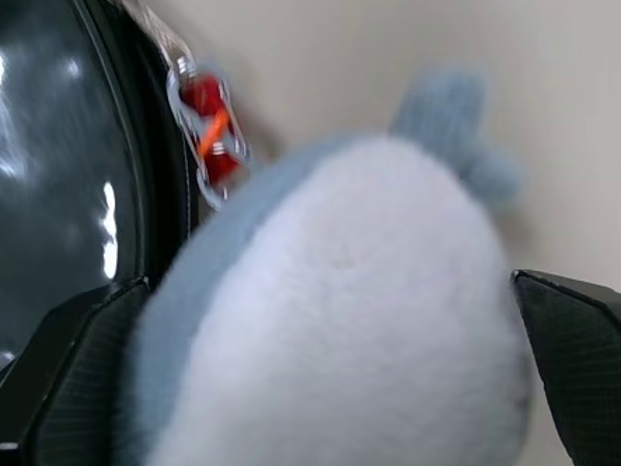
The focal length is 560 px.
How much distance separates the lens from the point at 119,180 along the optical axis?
0.12m

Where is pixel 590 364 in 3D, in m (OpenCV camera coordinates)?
(0.039, 0.018, 0.079)

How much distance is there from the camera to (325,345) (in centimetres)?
7.5

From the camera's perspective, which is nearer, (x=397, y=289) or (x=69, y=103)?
(x=397, y=289)

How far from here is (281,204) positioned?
0.08 metres

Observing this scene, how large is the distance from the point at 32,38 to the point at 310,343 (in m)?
0.10

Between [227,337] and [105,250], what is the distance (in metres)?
0.06

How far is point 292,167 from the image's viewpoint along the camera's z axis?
0.277 feet

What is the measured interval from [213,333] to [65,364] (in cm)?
1.9

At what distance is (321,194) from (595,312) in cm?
4.1

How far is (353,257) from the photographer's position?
8.0 centimetres

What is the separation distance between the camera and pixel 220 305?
7.4cm

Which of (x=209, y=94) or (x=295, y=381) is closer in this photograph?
(x=295, y=381)

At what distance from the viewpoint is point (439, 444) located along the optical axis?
0.08m

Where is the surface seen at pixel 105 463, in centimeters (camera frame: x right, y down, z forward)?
(-2.8, 3.2, 7.3)

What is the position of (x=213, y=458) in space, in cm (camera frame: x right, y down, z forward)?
(-1.3, 2.9, 7.0)

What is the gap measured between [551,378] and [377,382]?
30mm

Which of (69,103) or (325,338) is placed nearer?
(325,338)

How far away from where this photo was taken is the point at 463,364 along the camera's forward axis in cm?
8.6

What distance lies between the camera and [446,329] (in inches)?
3.36

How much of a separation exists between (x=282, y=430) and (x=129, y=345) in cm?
2.7
